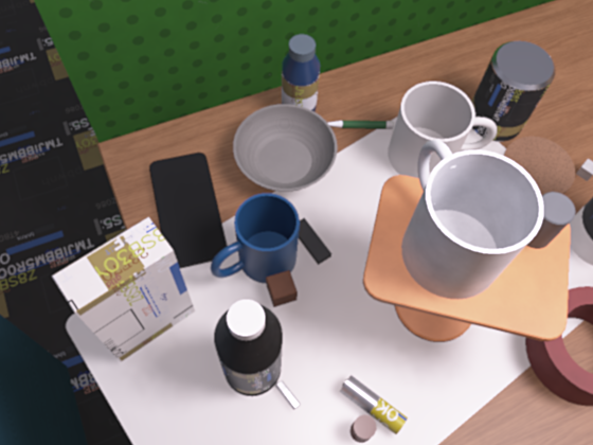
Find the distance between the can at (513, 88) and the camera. 67.7 centimeters
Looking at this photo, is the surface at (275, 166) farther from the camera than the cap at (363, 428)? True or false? true
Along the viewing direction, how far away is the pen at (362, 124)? 76.2 centimeters
